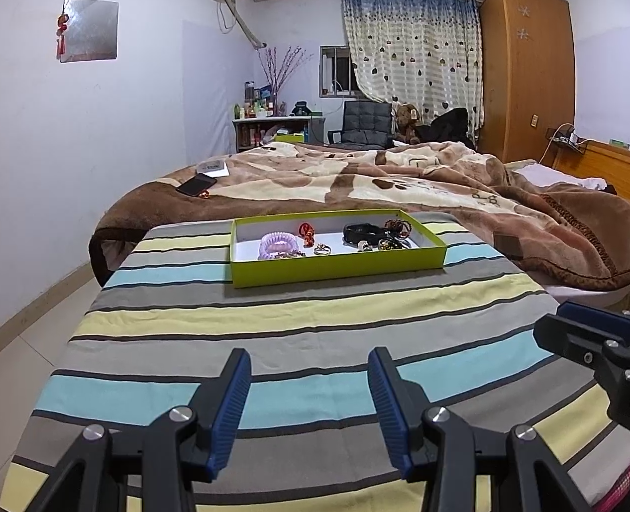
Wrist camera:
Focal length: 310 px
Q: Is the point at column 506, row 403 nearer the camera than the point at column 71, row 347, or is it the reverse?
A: the point at column 506, row 403
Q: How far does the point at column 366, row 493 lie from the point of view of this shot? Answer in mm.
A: 135 mm
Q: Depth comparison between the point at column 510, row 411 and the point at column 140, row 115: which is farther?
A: the point at column 140, row 115
